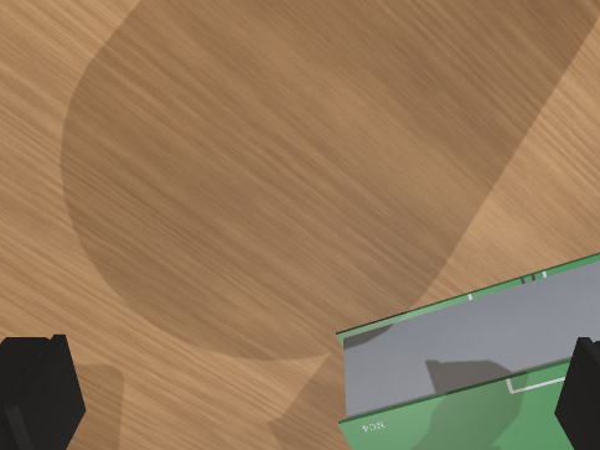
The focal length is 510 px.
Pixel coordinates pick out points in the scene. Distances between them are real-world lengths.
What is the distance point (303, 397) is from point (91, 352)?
0.07 m

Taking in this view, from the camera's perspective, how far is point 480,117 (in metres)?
0.12

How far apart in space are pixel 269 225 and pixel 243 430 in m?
0.08

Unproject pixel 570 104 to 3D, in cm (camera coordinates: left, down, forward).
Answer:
(-6.4, -2.9, 11.9)

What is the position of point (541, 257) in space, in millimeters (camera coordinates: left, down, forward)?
(-66, 9, 137)

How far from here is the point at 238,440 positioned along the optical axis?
0.17m

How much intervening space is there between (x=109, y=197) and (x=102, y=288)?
3.0cm

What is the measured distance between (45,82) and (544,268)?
13.8 centimetres

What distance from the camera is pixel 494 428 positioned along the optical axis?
0.12 m

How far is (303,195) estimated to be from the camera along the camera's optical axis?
5.23 inches

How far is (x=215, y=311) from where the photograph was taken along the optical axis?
0.15m

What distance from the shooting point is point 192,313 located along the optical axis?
0.15m

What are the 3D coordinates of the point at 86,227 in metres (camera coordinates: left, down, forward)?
(0.059, 0.001, 0.140)

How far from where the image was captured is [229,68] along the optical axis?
0.12m

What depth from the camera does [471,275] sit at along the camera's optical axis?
14.1 cm

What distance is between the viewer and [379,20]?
0.11m
